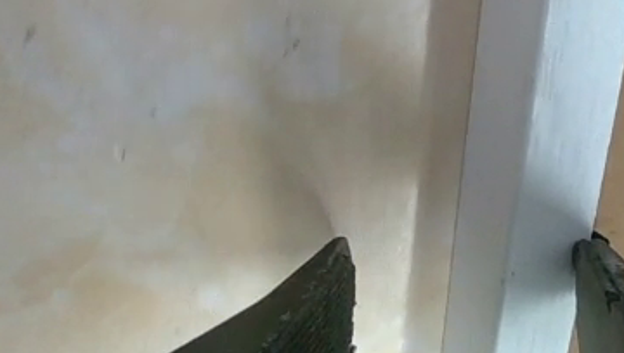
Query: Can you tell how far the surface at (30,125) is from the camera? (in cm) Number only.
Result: 13.5
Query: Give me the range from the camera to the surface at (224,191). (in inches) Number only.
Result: 5.8
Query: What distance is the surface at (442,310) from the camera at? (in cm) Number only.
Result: 17.0
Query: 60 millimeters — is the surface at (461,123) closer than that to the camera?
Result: No.
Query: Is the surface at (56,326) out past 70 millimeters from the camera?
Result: Yes.
